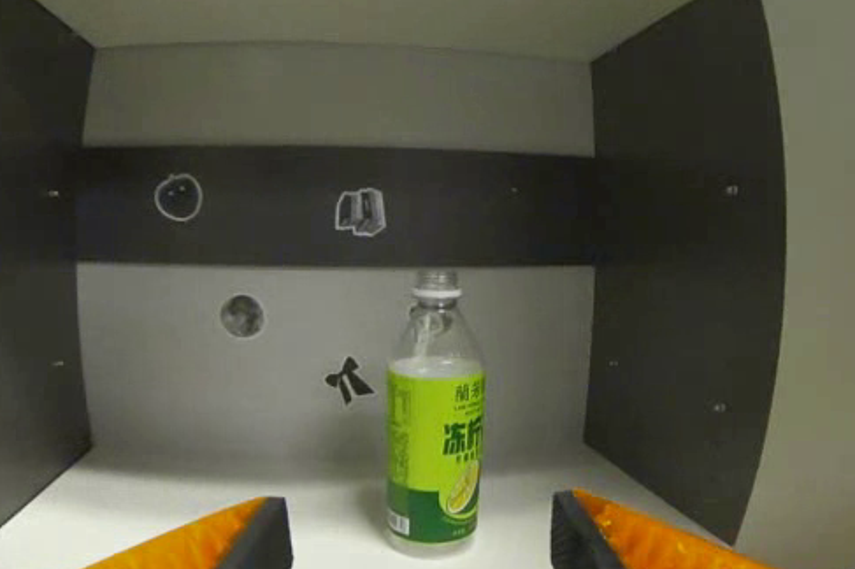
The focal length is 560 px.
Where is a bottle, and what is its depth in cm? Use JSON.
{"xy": [434, 399], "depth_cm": 32.4}
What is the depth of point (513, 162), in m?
0.532
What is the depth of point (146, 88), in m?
0.472
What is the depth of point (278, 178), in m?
0.495
